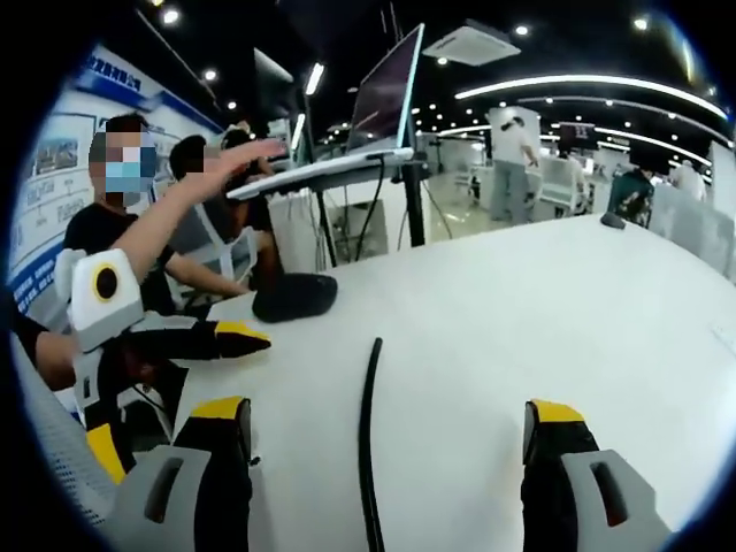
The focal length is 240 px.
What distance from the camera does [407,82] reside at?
0.262m

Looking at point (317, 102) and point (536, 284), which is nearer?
point (536, 284)

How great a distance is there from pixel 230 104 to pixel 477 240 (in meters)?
4.473

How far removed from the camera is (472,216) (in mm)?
3398

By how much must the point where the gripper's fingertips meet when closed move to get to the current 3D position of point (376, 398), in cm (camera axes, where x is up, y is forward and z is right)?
(-1.3, 2.1, -0.4)

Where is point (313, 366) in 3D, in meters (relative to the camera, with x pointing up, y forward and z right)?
(-0.064, 0.179, -0.049)

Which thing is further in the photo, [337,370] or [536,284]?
[536,284]

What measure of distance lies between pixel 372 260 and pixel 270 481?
0.306m

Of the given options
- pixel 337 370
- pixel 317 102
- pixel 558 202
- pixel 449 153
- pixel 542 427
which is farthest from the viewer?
pixel 449 153

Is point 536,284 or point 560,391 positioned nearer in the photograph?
point 560,391

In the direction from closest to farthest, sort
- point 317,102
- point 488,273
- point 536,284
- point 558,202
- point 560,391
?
point 560,391 → point 536,284 → point 488,273 → point 558,202 → point 317,102

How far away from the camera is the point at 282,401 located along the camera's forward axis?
14.9 cm

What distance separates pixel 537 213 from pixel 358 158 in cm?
289.5

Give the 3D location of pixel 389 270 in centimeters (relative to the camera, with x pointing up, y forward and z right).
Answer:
(1.8, 31.8, 1.7)

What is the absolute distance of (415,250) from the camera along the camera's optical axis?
37.2cm

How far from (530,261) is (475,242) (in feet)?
0.349

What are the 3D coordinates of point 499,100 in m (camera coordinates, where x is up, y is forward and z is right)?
(4.057, 3.704, 2.728)

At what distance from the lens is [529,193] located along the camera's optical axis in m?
2.675

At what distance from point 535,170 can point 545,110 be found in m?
2.948

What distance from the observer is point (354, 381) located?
0.532 ft

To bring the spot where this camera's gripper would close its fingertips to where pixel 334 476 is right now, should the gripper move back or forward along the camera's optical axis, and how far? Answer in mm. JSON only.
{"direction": "back", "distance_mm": 26}

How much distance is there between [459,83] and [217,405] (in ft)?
17.492

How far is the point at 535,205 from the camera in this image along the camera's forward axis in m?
2.319

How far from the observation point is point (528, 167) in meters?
2.582

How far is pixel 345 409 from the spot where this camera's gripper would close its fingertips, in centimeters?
3.4

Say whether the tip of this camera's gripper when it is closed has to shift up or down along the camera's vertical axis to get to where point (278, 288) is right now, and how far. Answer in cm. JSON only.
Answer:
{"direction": "up", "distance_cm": 5.8}

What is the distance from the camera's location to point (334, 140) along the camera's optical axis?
14.967ft
